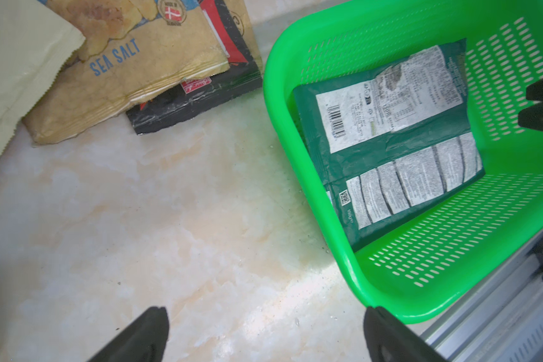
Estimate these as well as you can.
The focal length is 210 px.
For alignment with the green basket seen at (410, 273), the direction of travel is right.
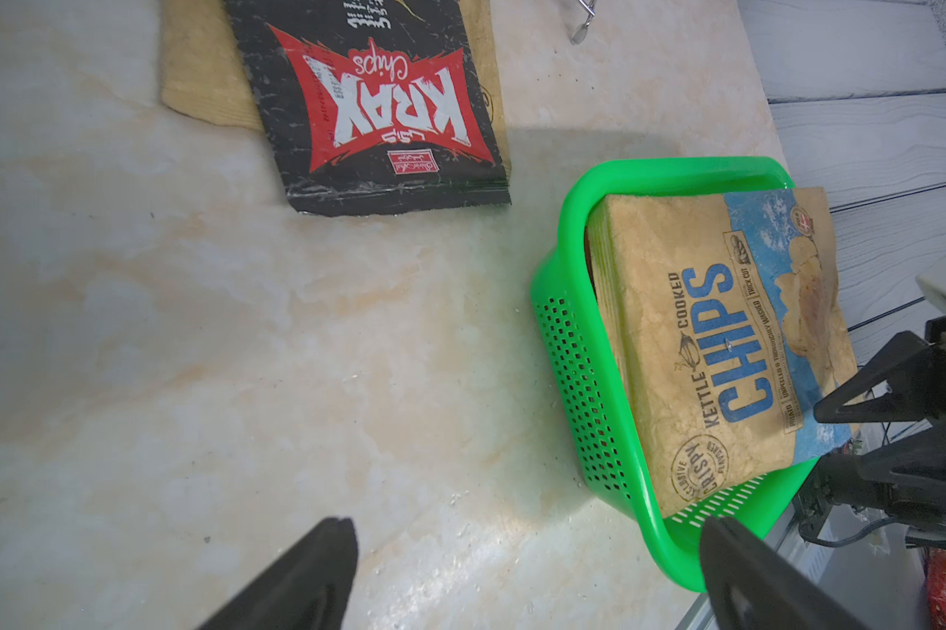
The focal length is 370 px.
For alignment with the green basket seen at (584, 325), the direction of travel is right.
